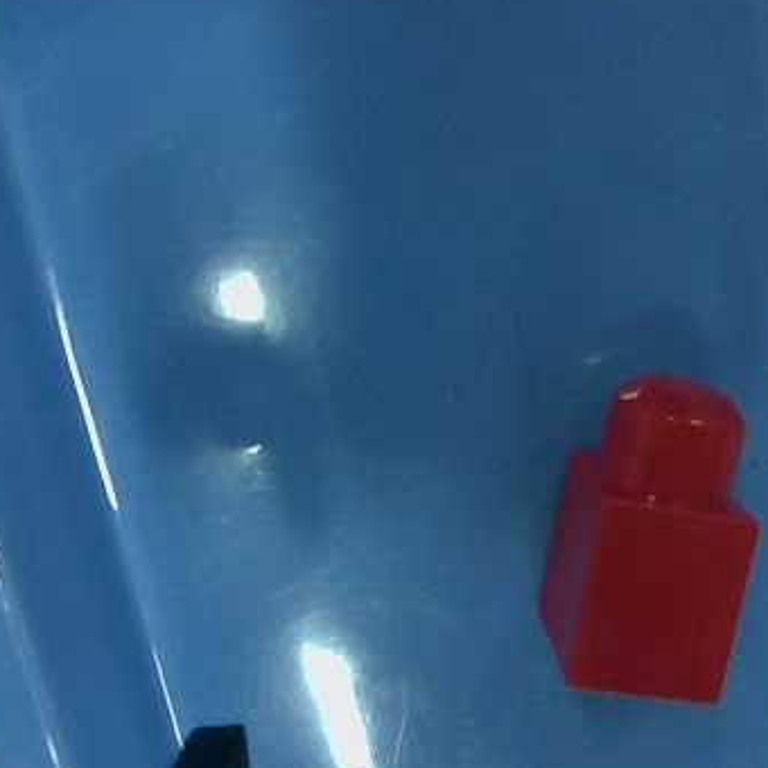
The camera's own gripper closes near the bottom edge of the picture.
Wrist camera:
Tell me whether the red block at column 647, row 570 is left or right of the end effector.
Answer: Right, as far as I can tell.
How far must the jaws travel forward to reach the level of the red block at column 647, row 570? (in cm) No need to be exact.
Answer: Approx. 4 centimeters.
